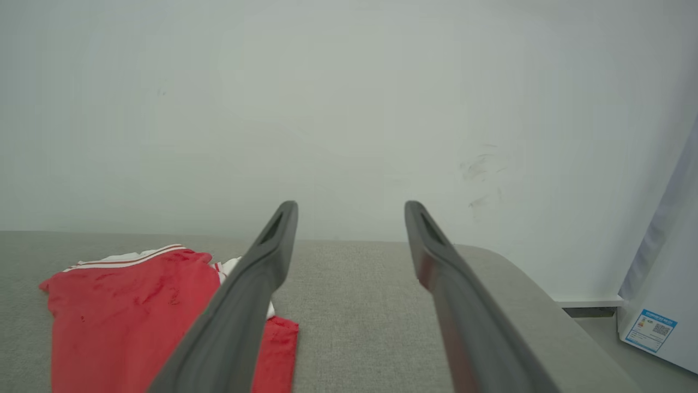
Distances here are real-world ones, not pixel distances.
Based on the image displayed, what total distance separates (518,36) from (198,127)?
0.735 meters

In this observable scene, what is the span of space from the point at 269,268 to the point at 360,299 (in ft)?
0.930

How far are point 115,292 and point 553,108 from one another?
871 millimetres

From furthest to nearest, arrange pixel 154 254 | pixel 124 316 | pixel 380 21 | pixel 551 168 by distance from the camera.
pixel 551 168
pixel 380 21
pixel 154 254
pixel 124 316

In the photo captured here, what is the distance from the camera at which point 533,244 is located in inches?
28.57

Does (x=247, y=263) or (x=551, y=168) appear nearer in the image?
(x=247, y=263)

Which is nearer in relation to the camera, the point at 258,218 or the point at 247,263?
the point at 247,263

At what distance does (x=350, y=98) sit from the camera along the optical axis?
59.2 centimetres

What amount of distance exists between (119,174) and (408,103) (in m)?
0.720

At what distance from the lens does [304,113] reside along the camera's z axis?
1.967ft

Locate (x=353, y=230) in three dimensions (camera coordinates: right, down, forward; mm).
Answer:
(15, 94, 694)

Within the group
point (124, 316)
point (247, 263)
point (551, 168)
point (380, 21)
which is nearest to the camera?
point (247, 263)

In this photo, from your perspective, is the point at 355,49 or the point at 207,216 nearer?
the point at 355,49

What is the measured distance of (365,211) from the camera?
67.8 cm

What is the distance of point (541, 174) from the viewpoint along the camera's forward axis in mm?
658

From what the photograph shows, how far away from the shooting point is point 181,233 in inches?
27.02

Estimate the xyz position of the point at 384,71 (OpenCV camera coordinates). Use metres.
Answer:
(0.080, -0.268, 0.575)

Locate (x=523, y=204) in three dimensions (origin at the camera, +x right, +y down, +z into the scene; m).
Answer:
(0.458, 0.027, 0.684)

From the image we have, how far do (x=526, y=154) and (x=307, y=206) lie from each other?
1.823ft

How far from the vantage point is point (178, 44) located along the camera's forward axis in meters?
0.549

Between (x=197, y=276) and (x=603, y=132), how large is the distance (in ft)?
2.965

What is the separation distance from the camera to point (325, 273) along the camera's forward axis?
0.387 metres

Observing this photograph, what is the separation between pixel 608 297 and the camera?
0.801 meters
